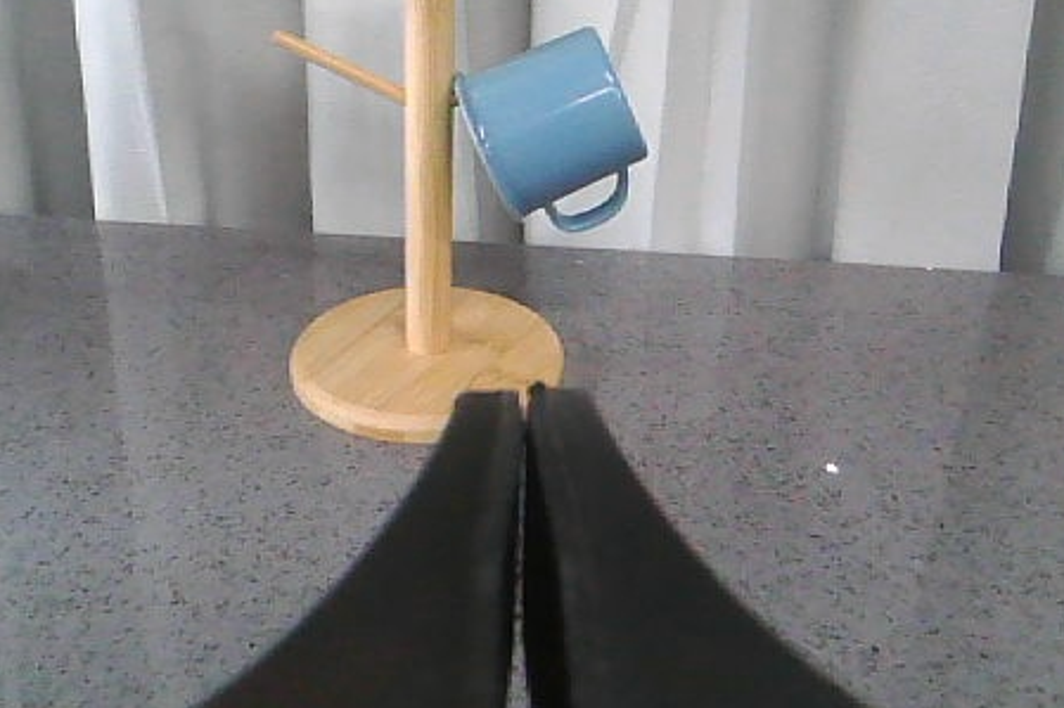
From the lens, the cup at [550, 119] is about 49.5 cm away.
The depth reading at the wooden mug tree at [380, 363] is 54.7 cm.
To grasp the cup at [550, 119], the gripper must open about 6.7 cm.
